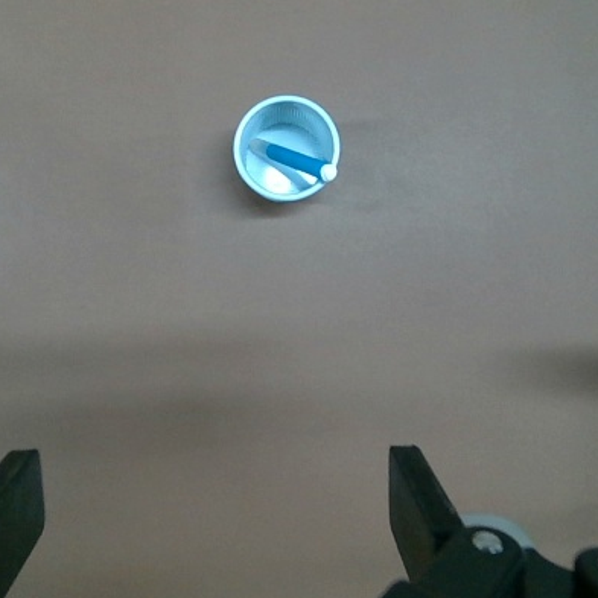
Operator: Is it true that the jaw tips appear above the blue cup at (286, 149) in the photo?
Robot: No.
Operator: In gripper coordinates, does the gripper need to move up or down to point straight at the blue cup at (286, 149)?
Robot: To aim directly at the blue cup at (286, 149), the end effector must shift, in its own frame, up.
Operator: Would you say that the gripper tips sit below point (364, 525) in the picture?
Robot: No.
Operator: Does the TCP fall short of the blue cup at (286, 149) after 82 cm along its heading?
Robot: No
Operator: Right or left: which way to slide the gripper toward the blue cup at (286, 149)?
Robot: To reach the blue cup at (286, 149), the hand has to go right.
